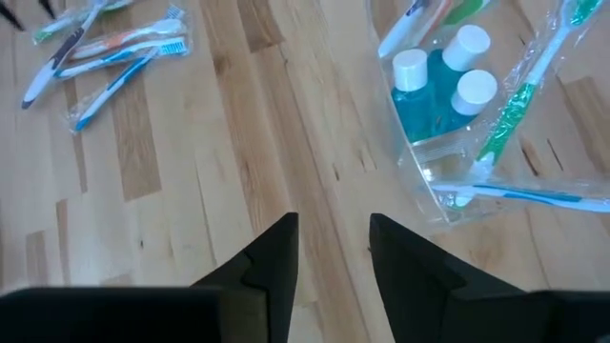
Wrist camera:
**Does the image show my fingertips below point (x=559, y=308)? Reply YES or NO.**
NO

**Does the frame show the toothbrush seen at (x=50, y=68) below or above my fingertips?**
above

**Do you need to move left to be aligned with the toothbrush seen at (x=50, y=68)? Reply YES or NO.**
YES

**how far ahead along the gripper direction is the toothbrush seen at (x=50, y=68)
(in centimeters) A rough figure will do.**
29 centimeters

